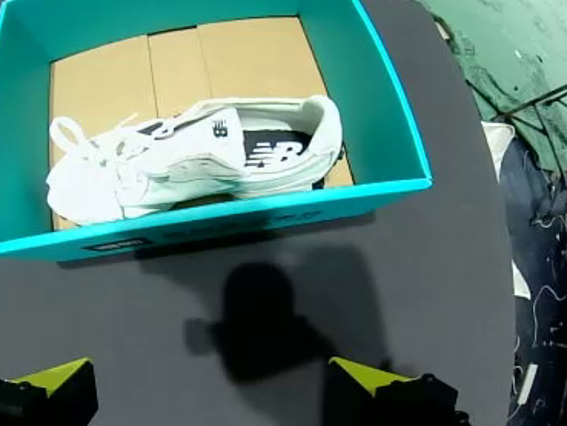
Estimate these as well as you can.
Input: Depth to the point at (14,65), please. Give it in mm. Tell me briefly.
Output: Looking through the camera, the point at (14,65) is about 239 mm away.
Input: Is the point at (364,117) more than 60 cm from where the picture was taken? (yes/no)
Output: No
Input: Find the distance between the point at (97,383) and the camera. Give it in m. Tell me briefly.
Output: The point at (97,383) sits 0.284 m from the camera.
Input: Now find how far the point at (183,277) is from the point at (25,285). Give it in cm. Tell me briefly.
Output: The straight-line distance between the point at (25,285) and the point at (183,277) is 19.9 cm.
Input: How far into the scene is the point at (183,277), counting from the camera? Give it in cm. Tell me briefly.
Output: From the lens, the point at (183,277) is about 32.7 cm away.
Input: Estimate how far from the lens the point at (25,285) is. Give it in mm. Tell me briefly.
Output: In camera coordinates, the point at (25,285) has a depth of 287 mm.
